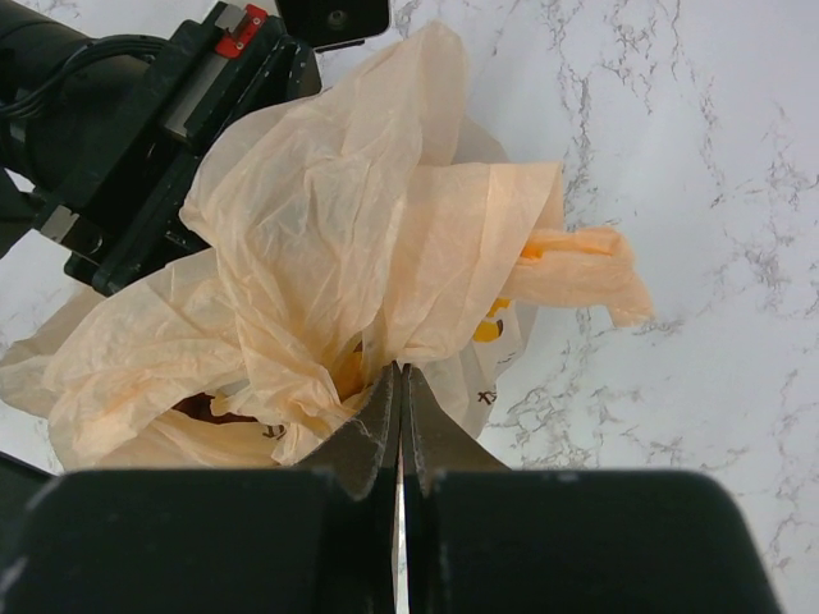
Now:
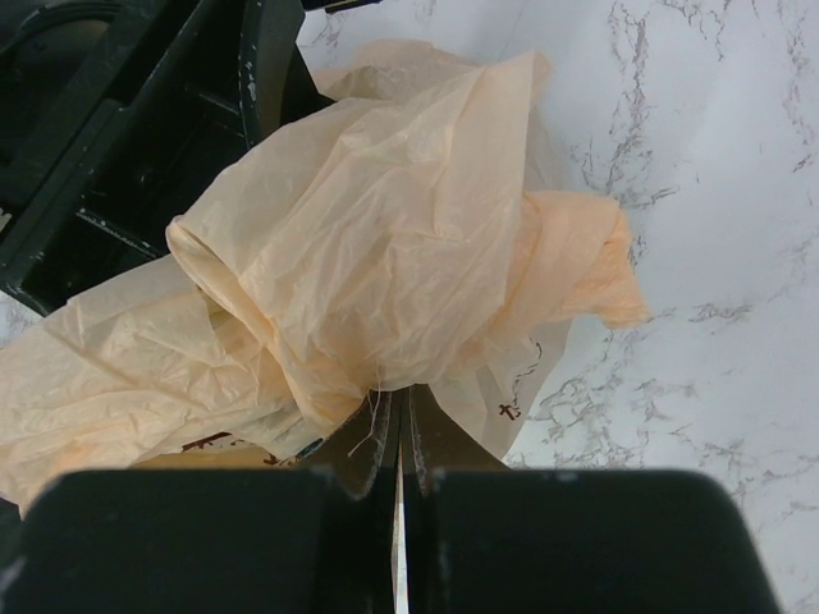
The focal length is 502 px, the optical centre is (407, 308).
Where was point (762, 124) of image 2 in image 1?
[684, 168]
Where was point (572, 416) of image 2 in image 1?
[536, 422]
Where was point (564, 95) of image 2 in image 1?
[523, 138]
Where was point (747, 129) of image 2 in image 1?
[673, 172]
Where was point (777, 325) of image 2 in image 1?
[705, 337]
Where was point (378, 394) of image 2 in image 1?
on the gripper
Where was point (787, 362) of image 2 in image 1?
[714, 368]
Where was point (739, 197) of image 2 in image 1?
[669, 228]
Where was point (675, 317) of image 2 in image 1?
[621, 331]
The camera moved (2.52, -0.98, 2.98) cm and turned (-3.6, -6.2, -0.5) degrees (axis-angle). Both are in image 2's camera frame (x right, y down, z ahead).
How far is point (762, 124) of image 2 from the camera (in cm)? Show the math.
In image 1: (684, 168)
Lens distortion: small
Corrected for the turn = (684, 168) rotated by (3.6, 6.2, 0.5) degrees = (768, 125)
Shift in x = 768 − 762 = 6 px, too small to triangulate
Depth ≈ 31.9 cm
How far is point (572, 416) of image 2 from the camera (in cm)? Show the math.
In image 1: (536, 422)
Lens distortion: small
Corrected for the turn = (536, 422) rotated by (3.6, 6.2, 0.5) degrees = (593, 394)
Shift in y = 394 − 416 = -22 px
Pixels from centre = 394 − 308 = 86 px
Depth = (focal length × move down − pixels from centre × move ahead) ÷ shift = (502 × (-0.98) − 86 × 2.98) ÷ (-22) = (-491.96 − 256.28) ÷ (-22) = -748.24 ÷ (-22) = 34.0 cm
